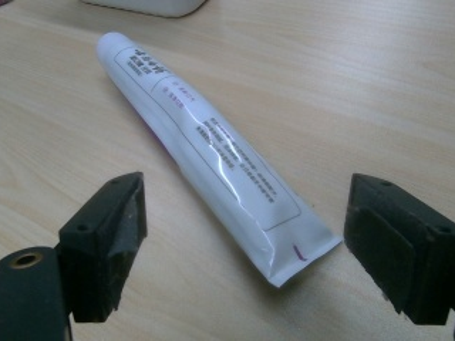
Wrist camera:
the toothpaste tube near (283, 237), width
3.1 centimeters
